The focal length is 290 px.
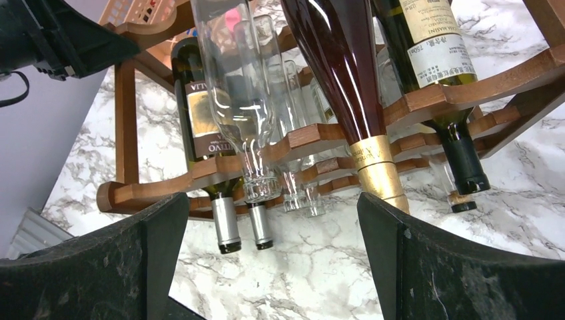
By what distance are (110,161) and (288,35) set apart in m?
0.512

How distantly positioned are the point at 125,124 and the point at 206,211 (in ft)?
0.520

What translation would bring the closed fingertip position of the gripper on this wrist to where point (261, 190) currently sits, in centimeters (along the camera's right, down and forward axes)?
(-1.3, 0.5, 9.1)

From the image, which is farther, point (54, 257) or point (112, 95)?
point (112, 95)

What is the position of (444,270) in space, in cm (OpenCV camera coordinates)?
(3.9, 2.6, 7.0)

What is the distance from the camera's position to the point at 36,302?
2.29 inches

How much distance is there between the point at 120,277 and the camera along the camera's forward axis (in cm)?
8.7

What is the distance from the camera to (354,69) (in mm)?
215

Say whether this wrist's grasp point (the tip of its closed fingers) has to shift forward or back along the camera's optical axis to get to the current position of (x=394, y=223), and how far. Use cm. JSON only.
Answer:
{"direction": "back", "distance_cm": 4.9}

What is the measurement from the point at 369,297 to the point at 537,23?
14.84 inches

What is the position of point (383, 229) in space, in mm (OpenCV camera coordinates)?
(38, 26, 111)

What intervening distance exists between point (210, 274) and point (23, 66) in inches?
15.67

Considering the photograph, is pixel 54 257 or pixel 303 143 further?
pixel 303 143

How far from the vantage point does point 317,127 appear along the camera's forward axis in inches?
9.31

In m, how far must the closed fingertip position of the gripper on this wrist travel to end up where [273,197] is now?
0.093

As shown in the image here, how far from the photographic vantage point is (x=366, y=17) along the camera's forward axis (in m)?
0.224

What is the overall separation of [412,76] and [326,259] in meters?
0.298

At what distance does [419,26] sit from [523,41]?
10.72 inches

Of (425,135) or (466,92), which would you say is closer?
(466,92)

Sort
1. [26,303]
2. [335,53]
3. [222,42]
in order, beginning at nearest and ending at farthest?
1. [26,303]
2. [335,53]
3. [222,42]

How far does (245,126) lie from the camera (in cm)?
24.8

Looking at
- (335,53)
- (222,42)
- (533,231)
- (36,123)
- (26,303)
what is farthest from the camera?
(36,123)

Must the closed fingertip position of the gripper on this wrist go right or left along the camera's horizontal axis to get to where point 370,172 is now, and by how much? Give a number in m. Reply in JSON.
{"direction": "right", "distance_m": 0.068}

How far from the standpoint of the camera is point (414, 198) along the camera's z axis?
43.9 centimetres

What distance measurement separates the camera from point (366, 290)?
43.1cm

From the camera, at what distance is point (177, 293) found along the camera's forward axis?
20.82 inches

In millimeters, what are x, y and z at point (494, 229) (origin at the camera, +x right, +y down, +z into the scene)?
(292, 94, 397)
